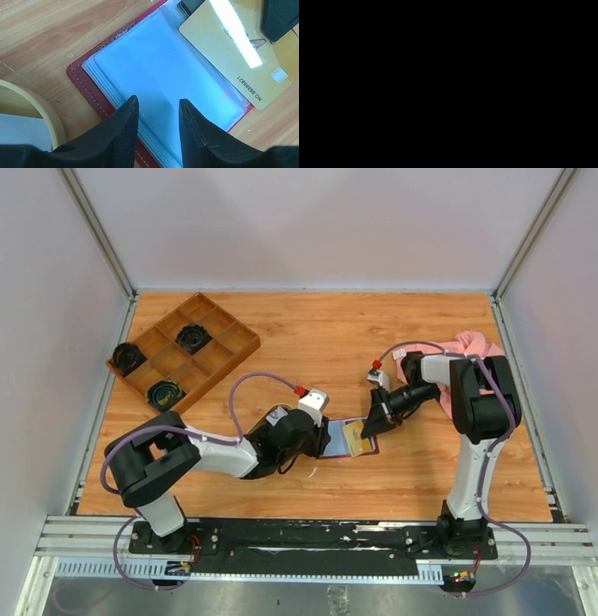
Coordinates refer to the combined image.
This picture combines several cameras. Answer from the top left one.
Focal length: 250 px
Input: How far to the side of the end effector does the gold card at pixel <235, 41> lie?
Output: right by 5.2 centimeters
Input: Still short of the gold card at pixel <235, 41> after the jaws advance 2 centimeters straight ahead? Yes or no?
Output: yes
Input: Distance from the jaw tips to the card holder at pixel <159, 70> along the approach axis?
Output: 2.8 centimeters
